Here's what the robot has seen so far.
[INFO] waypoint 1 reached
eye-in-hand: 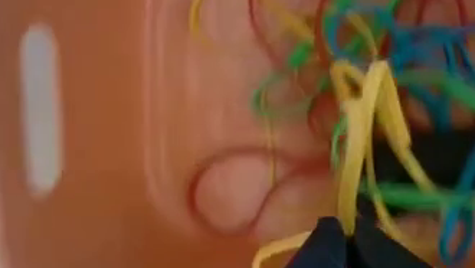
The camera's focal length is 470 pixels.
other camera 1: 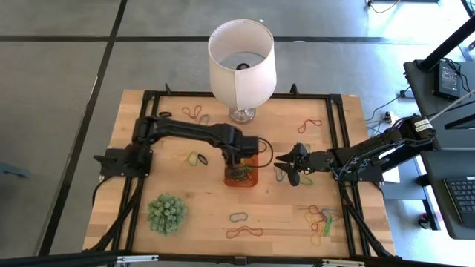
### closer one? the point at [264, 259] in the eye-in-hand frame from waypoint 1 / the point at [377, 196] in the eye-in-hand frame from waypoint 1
the point at [377, 196] in the eye-in-hand frame from waypoint 1

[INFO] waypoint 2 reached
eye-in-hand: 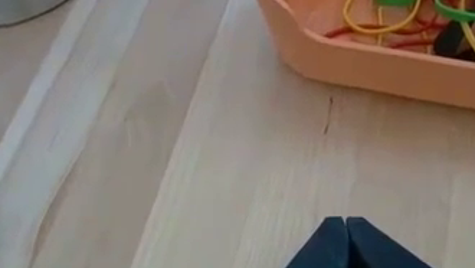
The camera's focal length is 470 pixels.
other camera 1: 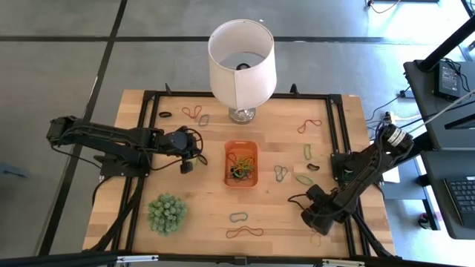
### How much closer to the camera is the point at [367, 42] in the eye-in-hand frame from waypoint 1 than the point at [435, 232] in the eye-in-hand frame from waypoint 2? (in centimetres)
3.5 cm

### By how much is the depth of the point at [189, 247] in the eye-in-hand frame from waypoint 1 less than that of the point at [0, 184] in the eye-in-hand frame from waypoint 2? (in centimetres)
4.9 cm

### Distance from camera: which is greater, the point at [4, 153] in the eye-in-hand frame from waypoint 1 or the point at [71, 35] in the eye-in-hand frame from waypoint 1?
the point at [4, 153] in the eye-in-hand frame from waypoint 1

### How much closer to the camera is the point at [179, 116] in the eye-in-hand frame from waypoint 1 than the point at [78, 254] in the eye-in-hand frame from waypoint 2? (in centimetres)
3.5 cm

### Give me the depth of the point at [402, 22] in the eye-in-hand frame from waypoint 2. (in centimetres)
~24.5 cm

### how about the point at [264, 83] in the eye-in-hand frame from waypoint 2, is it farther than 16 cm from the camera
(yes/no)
yes

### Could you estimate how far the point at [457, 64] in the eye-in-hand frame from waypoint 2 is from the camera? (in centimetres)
~18.4 cm

